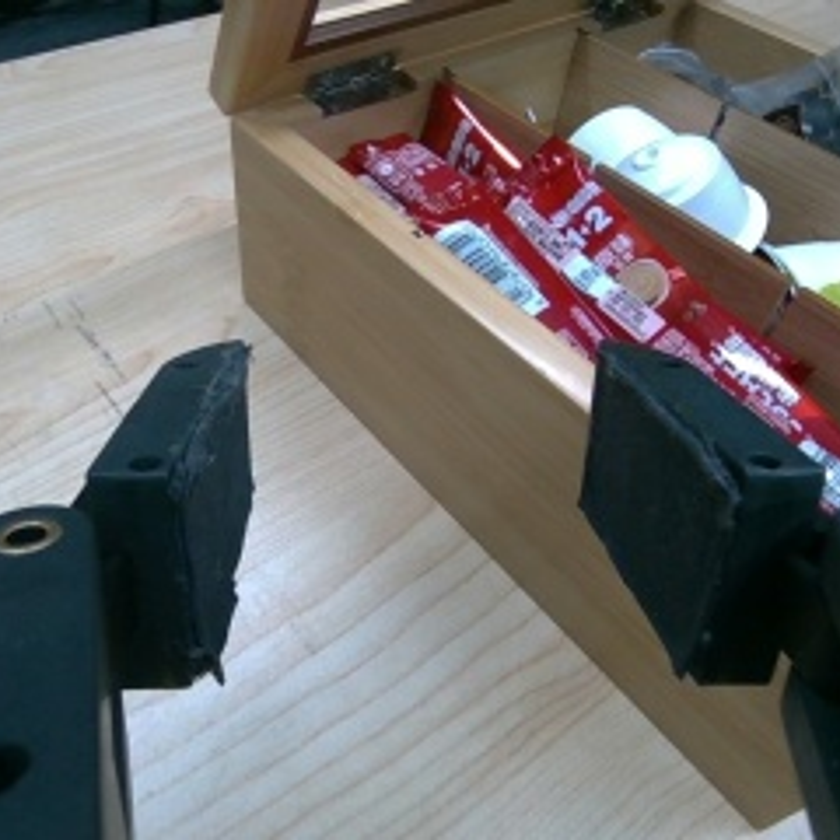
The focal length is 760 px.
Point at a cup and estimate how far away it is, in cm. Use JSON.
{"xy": [677, 166], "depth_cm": 22.6}
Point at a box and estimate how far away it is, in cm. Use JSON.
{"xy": [467, 386], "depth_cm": 19.4}
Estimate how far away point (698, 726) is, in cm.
17.7
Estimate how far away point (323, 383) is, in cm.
26.2
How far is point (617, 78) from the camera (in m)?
0.285
